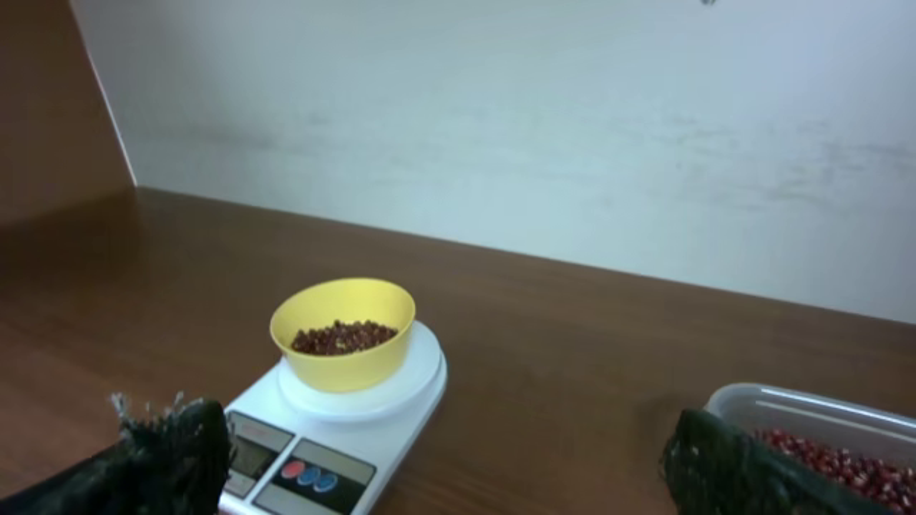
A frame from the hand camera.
> I'm about to grab the pale-yellow bowl. How wide is it? (in cm) Roughly is fine. Leave out the unit.
11
> What is the true 3D distance from the white scale @ (322, 442) to the pale-yellow bowl @ (348, 301)? (in cm) Roughly is fine. Leave out the unit.
14
